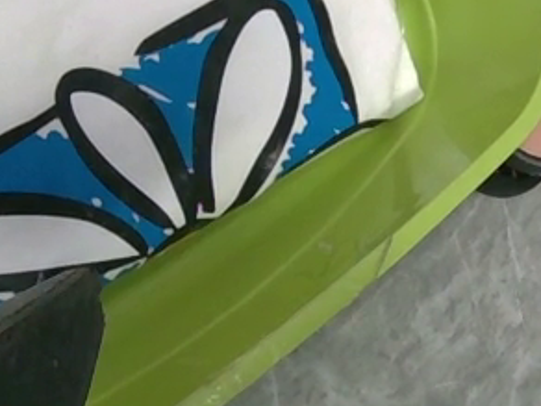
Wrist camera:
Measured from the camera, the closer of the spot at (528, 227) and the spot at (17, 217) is the spot at (17, 217).
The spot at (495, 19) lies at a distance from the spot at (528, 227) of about 119 mm.
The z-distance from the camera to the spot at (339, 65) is 321 mm.
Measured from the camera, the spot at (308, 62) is 314 mm away.
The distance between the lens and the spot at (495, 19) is 317 mm.
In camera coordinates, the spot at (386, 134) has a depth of 340 mm.
